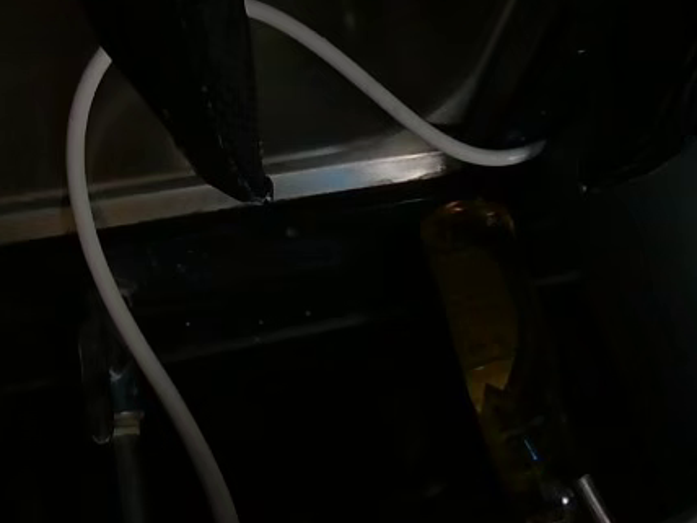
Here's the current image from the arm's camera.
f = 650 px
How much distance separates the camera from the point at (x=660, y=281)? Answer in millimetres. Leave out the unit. 351
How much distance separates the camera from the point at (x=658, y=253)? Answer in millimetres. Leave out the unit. 353
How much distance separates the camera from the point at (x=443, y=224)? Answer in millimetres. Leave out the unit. 479
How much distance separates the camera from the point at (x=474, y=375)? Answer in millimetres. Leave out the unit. 446
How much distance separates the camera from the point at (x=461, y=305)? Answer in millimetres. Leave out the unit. 463
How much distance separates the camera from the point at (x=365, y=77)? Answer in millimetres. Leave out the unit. 410
